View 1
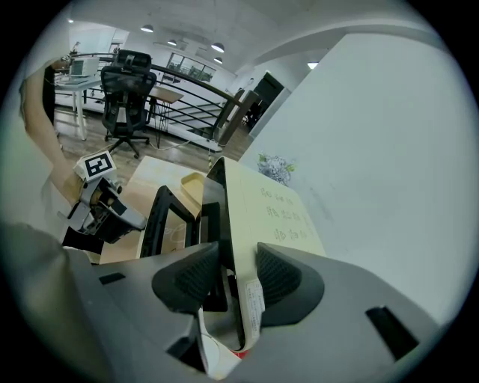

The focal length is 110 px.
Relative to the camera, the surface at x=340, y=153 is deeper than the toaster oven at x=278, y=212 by 15.8 cm.
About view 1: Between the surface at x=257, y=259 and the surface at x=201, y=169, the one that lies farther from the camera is the surface at x=201, y=169.
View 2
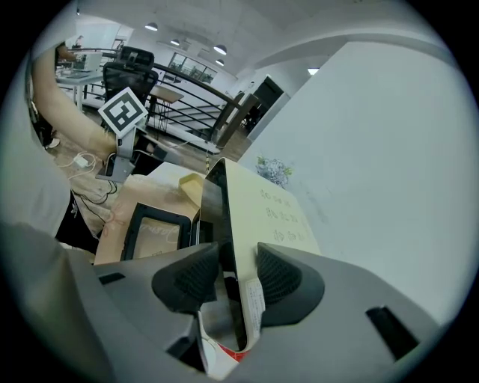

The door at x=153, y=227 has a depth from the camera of 27.5 cm.
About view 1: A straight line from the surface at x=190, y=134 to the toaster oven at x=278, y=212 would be 226.8 cm long.
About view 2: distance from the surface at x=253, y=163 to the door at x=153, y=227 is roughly 70.6 cm
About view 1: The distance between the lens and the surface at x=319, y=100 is 42.5 cm.
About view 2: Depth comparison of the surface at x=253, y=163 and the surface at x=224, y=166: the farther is the surface at x=253, y=163.
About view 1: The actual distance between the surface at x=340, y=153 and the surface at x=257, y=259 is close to 46.7 cm.
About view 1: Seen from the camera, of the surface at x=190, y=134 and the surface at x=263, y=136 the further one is the surface at x=190, y=134.
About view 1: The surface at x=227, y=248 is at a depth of 11.4 cm.
